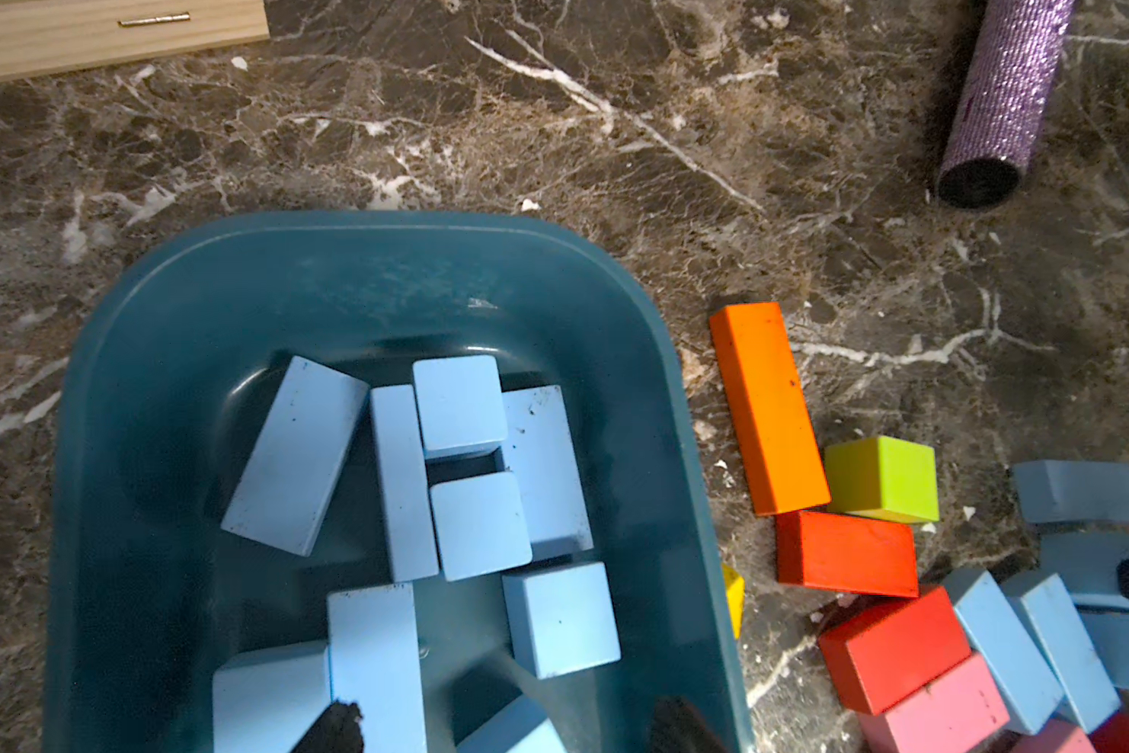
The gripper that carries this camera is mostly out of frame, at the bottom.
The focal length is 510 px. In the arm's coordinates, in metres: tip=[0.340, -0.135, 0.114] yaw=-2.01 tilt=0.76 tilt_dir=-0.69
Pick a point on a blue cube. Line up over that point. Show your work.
Blue cube: pixel (558, 604)
Where the gripper would land: (436, 651)
Error right in the image ≈ 0.036 m
Error up in the image ≈ 0.016 m
Image right, in the arm's axes = (cos(yaw), sin(yaw)) = (cos(-2.01), sin(-2.01)) = (-0.425, -0.905)
Image up, in the arm's axes = (-sin(yaw), cos(yaw)) = (0.905, -0.425)
Move = error right · image right + error up · image up = 0.036 · (-0.425, -0.905) + 0.016 · (0.905, -0.425) = (-0.001, -0.039) m
Target = tip + move = (0.340, -0.135) + (-0.001, -0.039) = (0.339, -0.174) m
Length of the move = √((-0.001)² + (-0.039)²) = 0.039 m
Lined up already (within 0.02 m)? 0.039 ≥ 0.02, so no
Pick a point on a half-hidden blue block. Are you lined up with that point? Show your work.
Half-hidden blue block: pixel (294, 465)
Where the gripper would land: (436, 651)
Error right in the image ≈ -0.052 m
Error up in the image ≈ 0.059 m
Image right, in the arm's axes = (cos(yaw), sin(yaw)) = (cos(-2.01), sin(-2.01)) = (-0.425, -0.905)
Image up, in the arm's axes = (-sin(yaw), cos(yaw)) = (0.905, -0.425)
Move = error right · image right + error up · image up = -0.052 · (-0.425, -0.905) + 0.059 · (0.905, -0.425) = (0.075, 0.022) m
Target = tip + move = (0.340, -0.135) + (0.075, 0.022) = (0.415, -0.113) m
Length of the move = √(0.075² + 0.022²) = 0.078 m
Lined up (within 0.02 m)? 0.078 ≥ 0.02, so no
